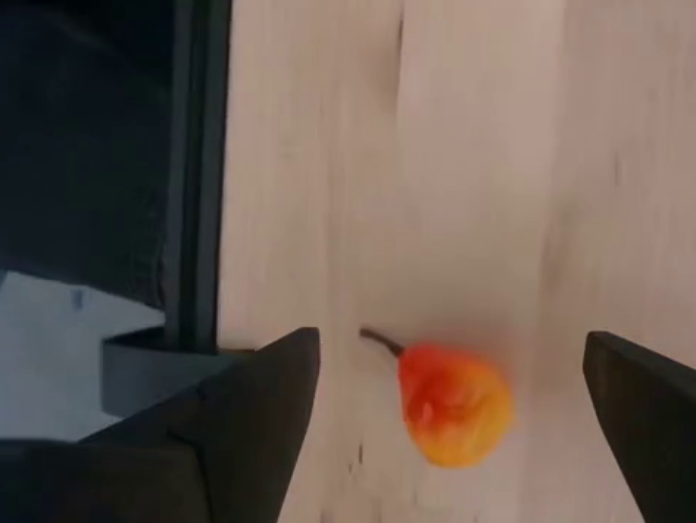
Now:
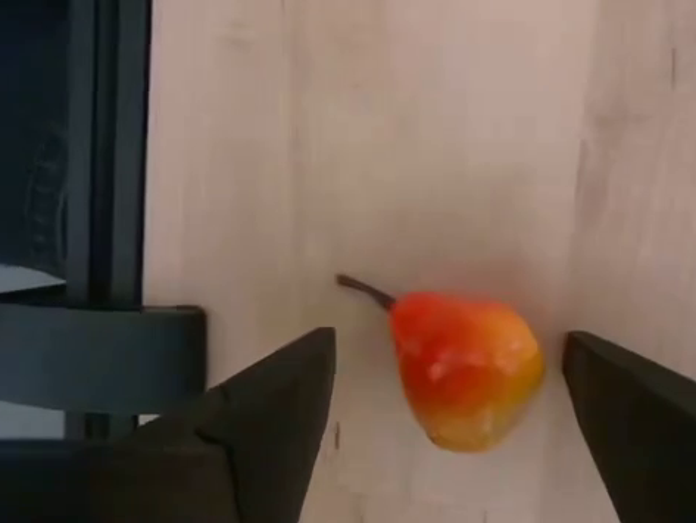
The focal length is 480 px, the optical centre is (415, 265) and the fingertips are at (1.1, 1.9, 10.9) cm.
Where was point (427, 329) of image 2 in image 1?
[426, 370]
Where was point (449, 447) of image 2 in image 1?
[439, 463]
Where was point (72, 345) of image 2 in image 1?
[168, 377]
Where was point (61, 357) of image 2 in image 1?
[160, 386]
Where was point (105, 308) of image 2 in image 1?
[191, 352]
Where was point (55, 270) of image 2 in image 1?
[150, 301]
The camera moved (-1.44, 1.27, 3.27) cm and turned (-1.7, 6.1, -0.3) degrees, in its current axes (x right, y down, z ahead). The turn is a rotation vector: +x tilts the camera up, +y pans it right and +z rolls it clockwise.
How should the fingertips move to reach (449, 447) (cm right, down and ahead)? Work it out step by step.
Match in image 1: (439, 463)
Lens distortion: small
Without the rotation = (439, 463) rotated by (1.7, -6.1, 0.3) degrees = (387, 447)
Parallax in x = 387 - 449 = -62 px
Pixels from centre = 387 - 415 = -28 px
Depth = (focal length * move right - pixels from centre * move ahead) / parallax = (480 * (-1.44) - (-28) * 3.27) / (-62) = (-691.2 - (-91.56)) / (-62) = -599.64 / (-62) = 9.7 cm
Right of the camera = (x - centre x) * depth / focal length = (449 - 415) * 9.7 / 480 = 0.7 cm
Down from the camera = (y - centre y) * depth / focal length = (447 - 265) * 9.7 / 480 = 3.7 cm
From the fingertips = (right, down, depth) - fingertips = (0.7, 3.7, 9.7) - (1.1, 1.9, 10.9) = (-0.4, 1.8, -1.2) cm
Is that point where the fingertips would close? maybe
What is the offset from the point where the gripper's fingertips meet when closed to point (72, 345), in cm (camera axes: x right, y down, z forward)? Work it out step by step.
Match in image 1: (168, 377)
Lens distortion: small
Without the rotation = (168, 377) rotated by (1.7, -6.1, 0.3) degrees = (101, 367)
Parallax in x = 101 - 72 = 29 px
Pixels from centre = 101 - 415 = -314 px
Depth = (focal length * move right - pixels from centre * move ahead) / parallax = (480 * (-1.44) - (-314) * 3.27) / 29 = (-691.2 - (-1026.78)) / 29 = 335.58 / 29 = 11.6 cm
Right of the camera = (x - centre x) * depth / focal length = (72 - 415) * 11.6 / 480 = -8.3 cm
Down from the camera = (y - centre y) * depth / focal length = (345 - 265) * 11.6 / 480 = 1.9 cm
From the fingertips = (right, down, depth) - fingertips = (-8.3, 1.9, 11.6) - (1.1, 1.9, 10.9) = (-9.4, 0.0, 0.7) cm
Is that point where the fingertips would close? no
